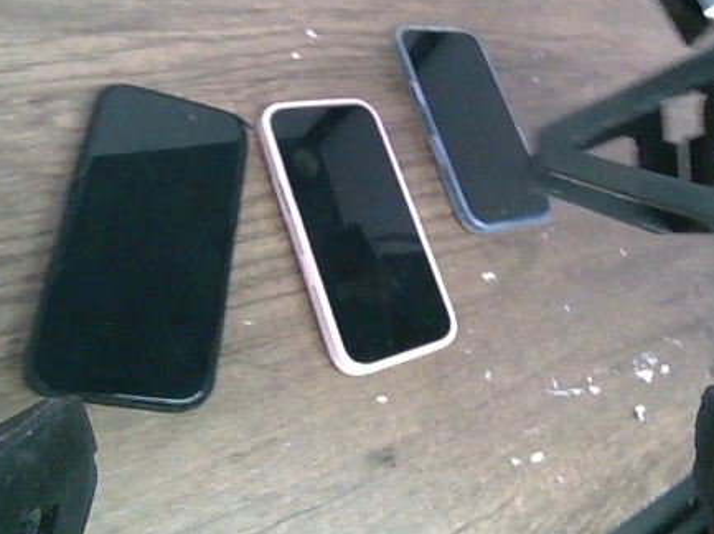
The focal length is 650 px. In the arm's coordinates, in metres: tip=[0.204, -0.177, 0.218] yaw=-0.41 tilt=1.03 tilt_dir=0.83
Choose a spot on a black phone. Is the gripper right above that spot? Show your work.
Black phone: pixel (479, 147)
Where the gripper would land: (150, 513)
Gap right in the picture ≈ 0.167 m
Gap up in the picture ≈ 0.216 m
Picture right, in the arm's axes = (cos(yaw), sin(yaw)) = (cos(-0.41), sin(-0.41)) = (0.917, -0.399)
Picture up, in the arm's axes = (-sin(yaw), cos(yaw)) = (0.399, 0.917)
Move = gap right · picture right + gap up · picture up = 0.167 · (0.917, -0.399) + 0.216 · (0.399, 0.917) = (0.239, 0.131) m
Goal = tip + move = (0.204, -0.177) + (0.239, 0.131) = (0.443, -0.046) m
Length of the move = √(0.239² + 0.131²) = 0.273 m
Lined up (within 0.02 m)? 0.273 ≥ 0.02, so no
